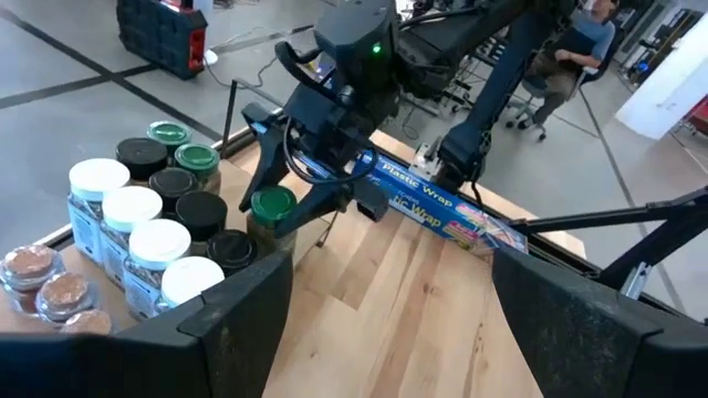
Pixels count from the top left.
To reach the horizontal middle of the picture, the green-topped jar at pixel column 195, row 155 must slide right.
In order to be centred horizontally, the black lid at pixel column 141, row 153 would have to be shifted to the right.
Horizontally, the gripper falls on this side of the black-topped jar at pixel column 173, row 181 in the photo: right
